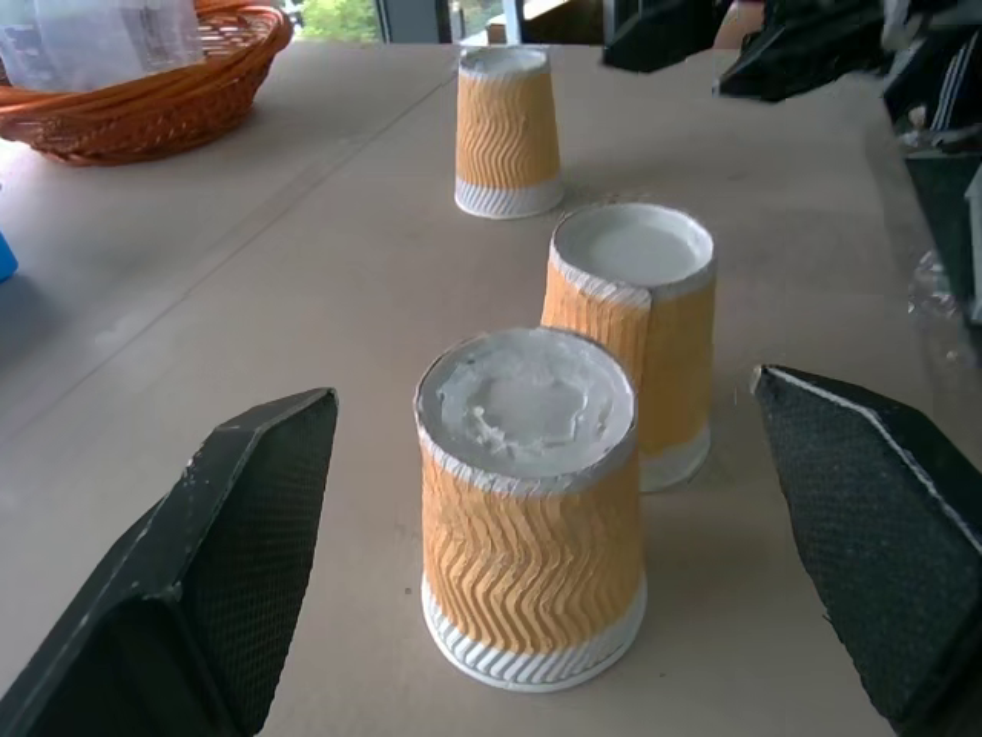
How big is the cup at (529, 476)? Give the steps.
True size ≈ 10.3 cm
Edge pixels: (524, 327), (538, 691)
Size in pixels = √((538 - 524)² + (691 - 327)²) = 364 px
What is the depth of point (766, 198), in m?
0.383
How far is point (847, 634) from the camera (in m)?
0.077
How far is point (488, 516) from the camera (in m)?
0.142
